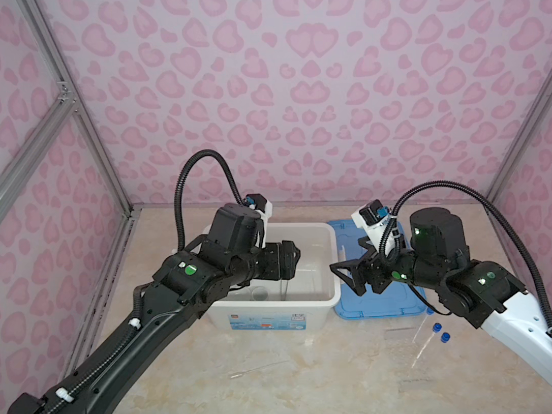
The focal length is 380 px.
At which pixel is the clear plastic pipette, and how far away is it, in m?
(235, 375), 0.880 m
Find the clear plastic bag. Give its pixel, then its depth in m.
(408, 380), 0.843 m
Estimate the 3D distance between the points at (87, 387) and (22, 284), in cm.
52.9
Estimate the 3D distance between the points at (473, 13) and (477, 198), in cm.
53.8
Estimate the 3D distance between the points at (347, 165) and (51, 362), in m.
0.936
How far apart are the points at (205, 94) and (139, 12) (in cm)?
22.4
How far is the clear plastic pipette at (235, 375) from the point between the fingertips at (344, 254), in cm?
40.0
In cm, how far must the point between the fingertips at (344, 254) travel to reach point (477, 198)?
25.3
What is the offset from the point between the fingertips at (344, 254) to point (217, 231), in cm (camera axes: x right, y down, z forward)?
-20.8, -4.1, -18.4
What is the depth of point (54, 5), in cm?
81.8
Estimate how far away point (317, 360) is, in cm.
90.6
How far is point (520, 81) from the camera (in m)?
0.961
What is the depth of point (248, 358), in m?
0.911
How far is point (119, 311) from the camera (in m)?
1.004
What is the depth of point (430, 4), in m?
0.834
